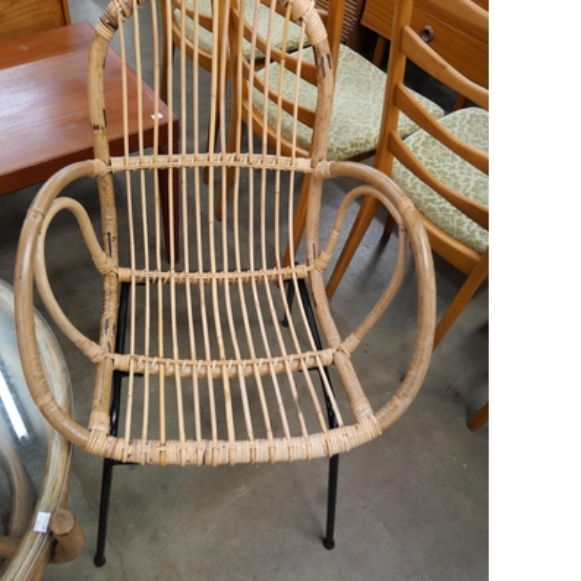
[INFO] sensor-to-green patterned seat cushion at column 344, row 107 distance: 159 centimeters
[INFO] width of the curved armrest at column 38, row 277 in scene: 14 centimeters
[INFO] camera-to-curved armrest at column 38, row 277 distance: 106 centimeters
